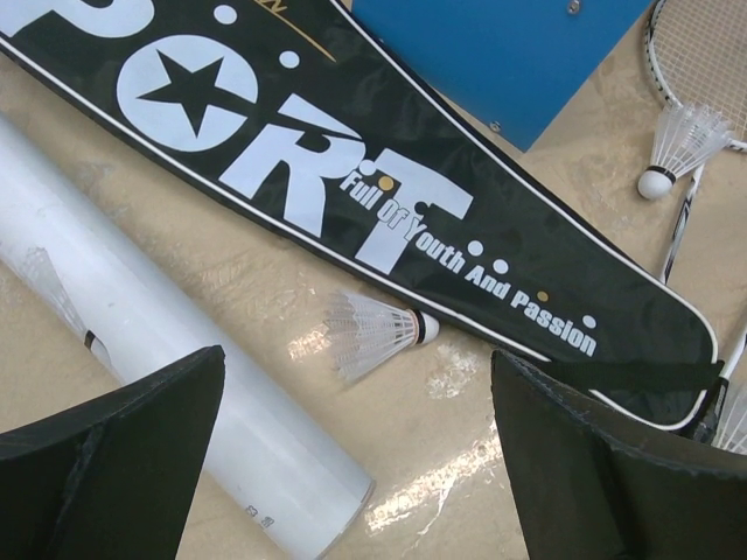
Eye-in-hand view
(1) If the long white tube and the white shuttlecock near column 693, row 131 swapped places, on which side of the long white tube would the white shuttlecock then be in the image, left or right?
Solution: Left
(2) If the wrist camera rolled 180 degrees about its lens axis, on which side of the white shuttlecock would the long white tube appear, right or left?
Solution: Right
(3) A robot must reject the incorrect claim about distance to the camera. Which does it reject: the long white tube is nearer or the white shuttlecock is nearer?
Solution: The white shuttlecock is nearer
